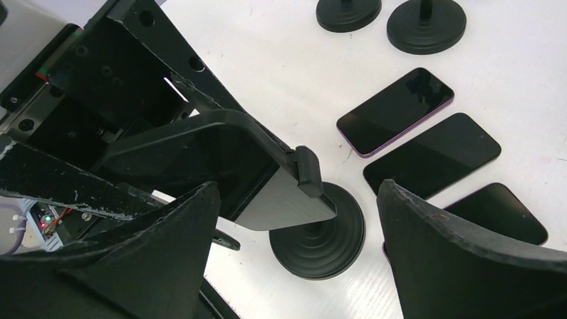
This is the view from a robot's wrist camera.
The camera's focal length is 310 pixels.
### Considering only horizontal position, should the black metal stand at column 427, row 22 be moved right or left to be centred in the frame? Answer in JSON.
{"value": "left"}

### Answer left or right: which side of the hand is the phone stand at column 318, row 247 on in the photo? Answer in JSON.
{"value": "right"}

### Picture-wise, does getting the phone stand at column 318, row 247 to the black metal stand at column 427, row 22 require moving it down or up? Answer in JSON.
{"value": "up"}

